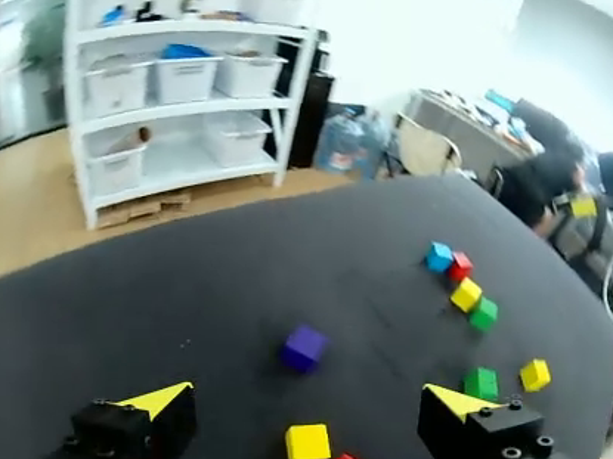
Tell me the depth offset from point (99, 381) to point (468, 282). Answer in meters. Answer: 0.182
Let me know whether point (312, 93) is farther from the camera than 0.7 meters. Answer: yes
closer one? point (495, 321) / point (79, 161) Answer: point (495, 321)
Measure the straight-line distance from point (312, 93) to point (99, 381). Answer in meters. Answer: 1.864
